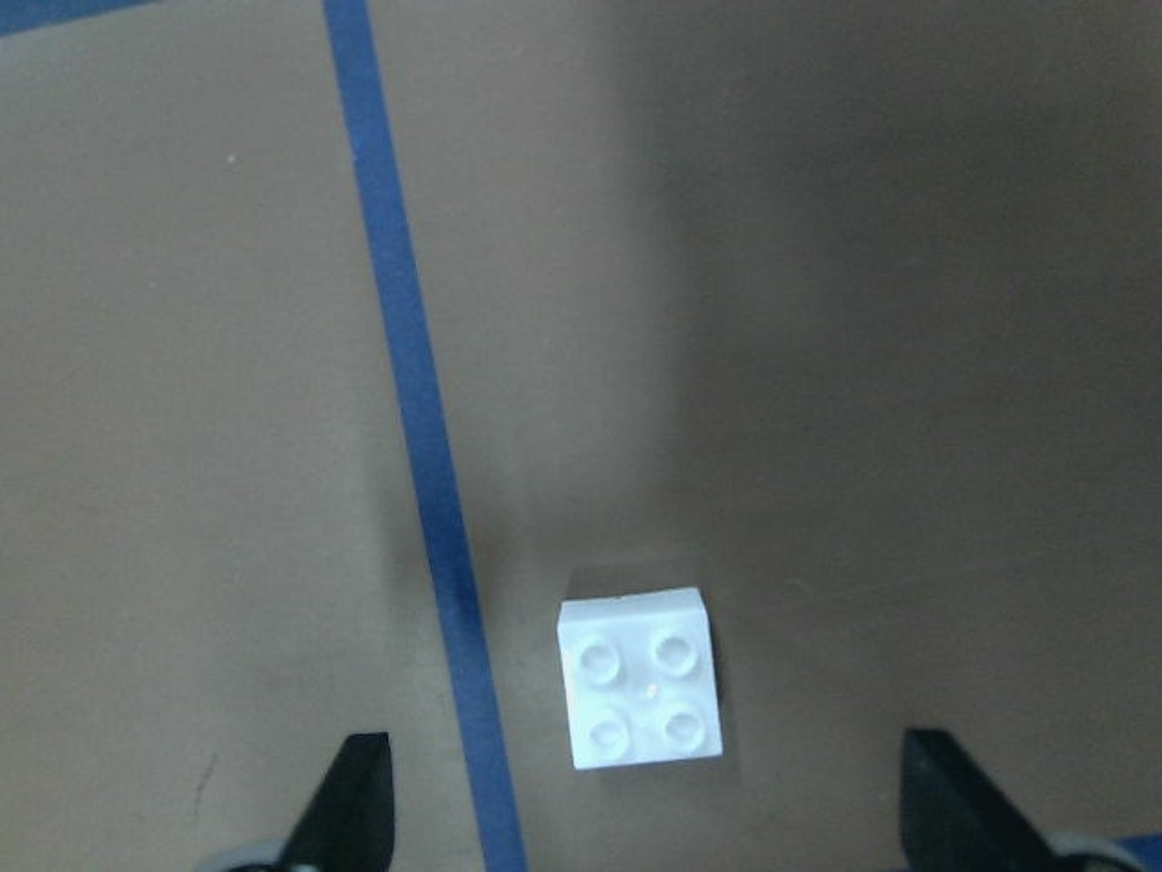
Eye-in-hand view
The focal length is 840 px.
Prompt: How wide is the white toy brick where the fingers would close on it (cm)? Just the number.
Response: 3.2

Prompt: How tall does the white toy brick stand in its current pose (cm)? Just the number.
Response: 2.2

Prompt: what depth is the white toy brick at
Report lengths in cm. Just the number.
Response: 18.0

